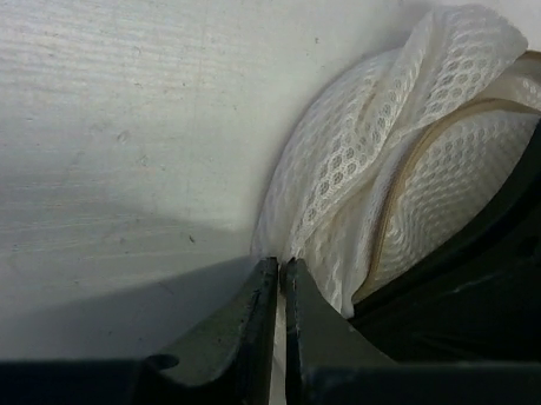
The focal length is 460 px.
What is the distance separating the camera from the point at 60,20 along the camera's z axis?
113 mm

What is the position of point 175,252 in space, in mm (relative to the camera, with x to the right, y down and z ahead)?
(-27, 14, 137)

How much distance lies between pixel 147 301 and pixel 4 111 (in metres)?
0.061

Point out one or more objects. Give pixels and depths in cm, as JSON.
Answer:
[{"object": "bag", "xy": [400, 139], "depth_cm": 14.4}]

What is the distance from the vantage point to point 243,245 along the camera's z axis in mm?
150

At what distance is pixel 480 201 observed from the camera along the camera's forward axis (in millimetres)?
153

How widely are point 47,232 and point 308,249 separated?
0.072 m

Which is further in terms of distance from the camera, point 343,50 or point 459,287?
point 343,50

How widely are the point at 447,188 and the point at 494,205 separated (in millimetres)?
17

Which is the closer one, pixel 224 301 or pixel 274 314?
pixel 274 314

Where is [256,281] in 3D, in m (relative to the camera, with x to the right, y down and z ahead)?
(-0.003, 0.021, 0.121)

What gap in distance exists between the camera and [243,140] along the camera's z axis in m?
0.145

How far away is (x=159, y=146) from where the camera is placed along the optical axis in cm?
13.0

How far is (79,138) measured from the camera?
0.390ft

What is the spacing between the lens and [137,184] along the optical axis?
0.128 m

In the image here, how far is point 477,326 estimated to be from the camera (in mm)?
136

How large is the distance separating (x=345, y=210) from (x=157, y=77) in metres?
0.069

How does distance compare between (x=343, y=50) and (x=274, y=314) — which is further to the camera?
(x=343, y=50)
